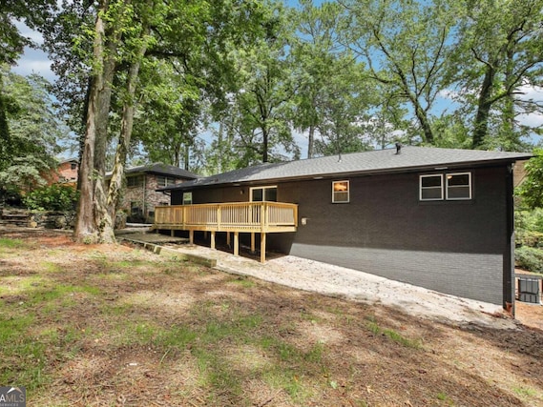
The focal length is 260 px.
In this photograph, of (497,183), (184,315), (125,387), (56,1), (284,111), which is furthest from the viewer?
(284,111)

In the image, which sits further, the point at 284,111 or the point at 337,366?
the point at 284,111

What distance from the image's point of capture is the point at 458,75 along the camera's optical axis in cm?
1757

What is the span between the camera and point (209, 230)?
38.1 feet

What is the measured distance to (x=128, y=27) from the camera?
27.6 ft

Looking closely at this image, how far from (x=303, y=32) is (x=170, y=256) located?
71.6ft

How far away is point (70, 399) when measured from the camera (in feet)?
6.40

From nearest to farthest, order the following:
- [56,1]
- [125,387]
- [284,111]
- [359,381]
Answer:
[125,387] < [359,381] < [56,1] < [284,111]

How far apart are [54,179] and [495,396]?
31.1 meters

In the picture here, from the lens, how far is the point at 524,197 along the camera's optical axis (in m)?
5.65

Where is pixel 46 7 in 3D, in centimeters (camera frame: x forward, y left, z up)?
(1125, 962, 839)

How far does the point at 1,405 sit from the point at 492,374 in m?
4.89

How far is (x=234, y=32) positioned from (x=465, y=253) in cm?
1304

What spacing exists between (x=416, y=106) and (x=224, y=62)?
13.5m

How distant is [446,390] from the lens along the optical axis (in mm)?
2648

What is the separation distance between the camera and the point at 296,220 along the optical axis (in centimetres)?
1175

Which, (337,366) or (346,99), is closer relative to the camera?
(337,366)

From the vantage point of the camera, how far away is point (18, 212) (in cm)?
1225

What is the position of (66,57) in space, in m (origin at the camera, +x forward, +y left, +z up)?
(12.95, 10.08, 7.17)

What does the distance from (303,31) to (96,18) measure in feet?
57.7

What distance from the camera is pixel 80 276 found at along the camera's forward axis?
16.6 ft

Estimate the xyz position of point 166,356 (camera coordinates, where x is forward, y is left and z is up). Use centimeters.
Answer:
(266, 106, -154)

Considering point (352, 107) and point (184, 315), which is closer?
point (184, 315)
